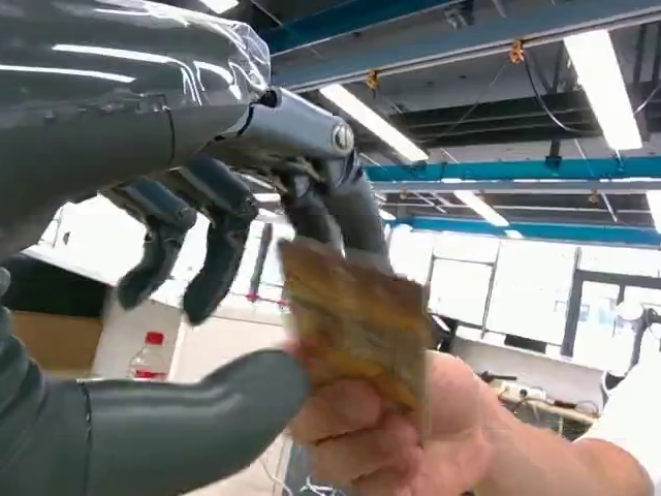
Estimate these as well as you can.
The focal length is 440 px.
Q: What distance separates the spot at pixel (96, 338) from the camera? Use millimeters.
A: 1011 millimetres, roughly.
Q: I need the actual distance from the spot at pixel (65, 350) to the spot at pixel (28, 305), not the on-screen one. Use millimeters.
A: Approximately 129 millimetres.
Q: Find the distance between the spot at pixel (154, 346) and the camera. Use millimeters.
A: Approximately 741 millimetres.
Q: Length of the straight line joining the spot at pixel (158, 350) and the spot at pixel (154, 346)? Use millimeters.
A: Estimated: 10 millimetres.
Q: If you measured from the camera, would the spot at pixel (158, 350) or the spot at pixel (292, 81) be closer?
A: The spot at pixel (158, 350) is in front.
Q: quick q: the spot at pixel (28, 305) under 600 millimetres from the cam? Return a boolean.
A: False
Q: What's the distance from my viewpoint to the spot at pixel (45, 292)? Use millimeters.
A: The camera is 948 millimetres from the spot at pixel (45, 292).
Q: Depth to the spot at pixel (65, 350), please. Use millimeters.
A: That's 968 millimetres.
